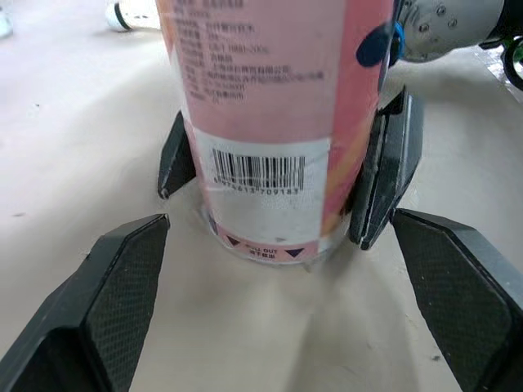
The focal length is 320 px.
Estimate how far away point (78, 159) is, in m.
0.166
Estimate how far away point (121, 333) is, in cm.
6.7
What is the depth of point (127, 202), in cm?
14.1
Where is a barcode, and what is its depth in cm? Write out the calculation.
Location: (257, 171)
Endpoints: (215, 166), (303, 174)
Apparent size = √((303 - 215)² + (174 - 166)²) = 88 px
Physical size ≈ 2.4 cm
Depth = focal length · physical size / apparent size = 320 · 2.4 / 88 = 8.7 cm
